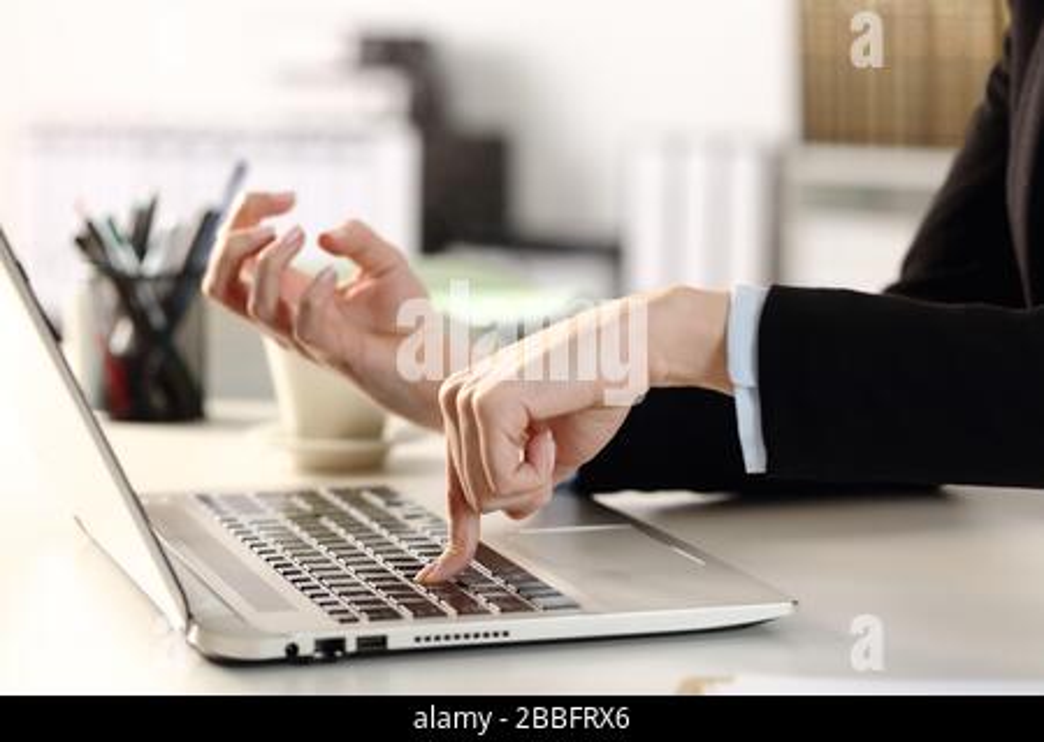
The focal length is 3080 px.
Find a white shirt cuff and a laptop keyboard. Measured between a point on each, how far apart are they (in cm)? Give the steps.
White shirt cuff: at (748, 372), depth ≈ 141.6 cm
Laptop keyboard: at (374, 557), depth ≈ 142.2 cm
Gap across the image ≈ 19.2 cm
Depth gap = 142.2 − 141.6 = 0.6 cm
Distance = √(gap across the image² + depth gap²) = √(19.2² + 0.6²) = 19.2 cm
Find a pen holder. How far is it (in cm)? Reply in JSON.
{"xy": [140, 346], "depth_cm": 195.6}
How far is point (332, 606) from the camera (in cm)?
131.5
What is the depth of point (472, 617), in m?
1.301
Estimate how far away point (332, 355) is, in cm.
167.2
